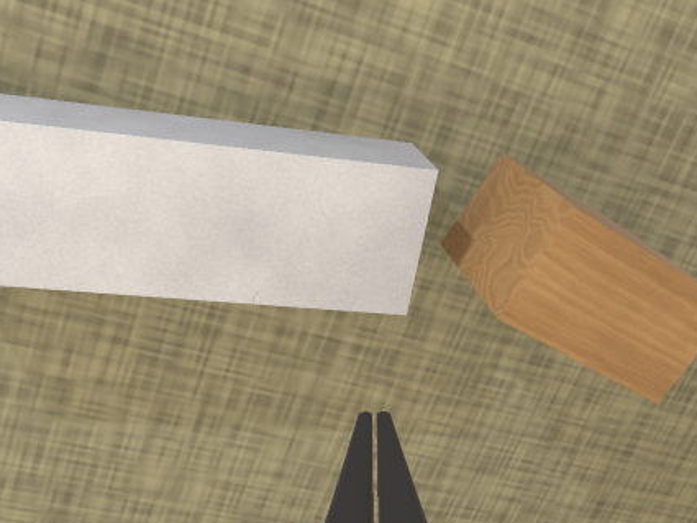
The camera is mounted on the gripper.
The z-distance from the camera to the block at x=164, y=205 is 193 millimeters.
By my estimate, the spot at x=322, y=130 is 220 millimeters from the camera.
Taking the spot at x=397, y=256 as the reference, the spot at x=163, y=433 is farther away by 39 millimeters.
The distance from the camera to the spot at x=391, y=43 comes out to 214 millimeters.
From the viewpoint of this photo, the spot at x=594, y=269 is 198 millimeters away.
The spot at x=68, y=263 is at a depth of 194 millimeters.
The z-distance from the camera to the spot at x=25, y=268 is 193 millimeters.
